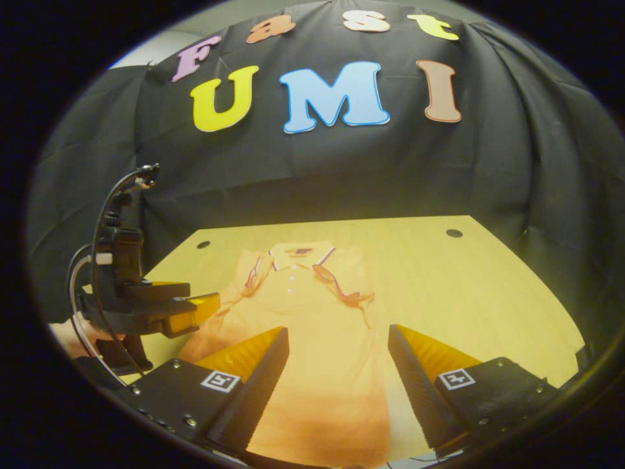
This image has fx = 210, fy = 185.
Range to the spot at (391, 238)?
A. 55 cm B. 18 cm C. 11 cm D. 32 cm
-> A
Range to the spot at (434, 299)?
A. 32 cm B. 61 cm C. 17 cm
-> A
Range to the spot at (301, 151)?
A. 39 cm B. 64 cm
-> B
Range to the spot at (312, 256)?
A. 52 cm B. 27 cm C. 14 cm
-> A
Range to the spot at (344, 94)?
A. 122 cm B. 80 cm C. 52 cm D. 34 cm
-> C
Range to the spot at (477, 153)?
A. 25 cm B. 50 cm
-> B
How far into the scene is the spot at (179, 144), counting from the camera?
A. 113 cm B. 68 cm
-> B
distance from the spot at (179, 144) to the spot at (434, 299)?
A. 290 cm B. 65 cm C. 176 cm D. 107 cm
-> D
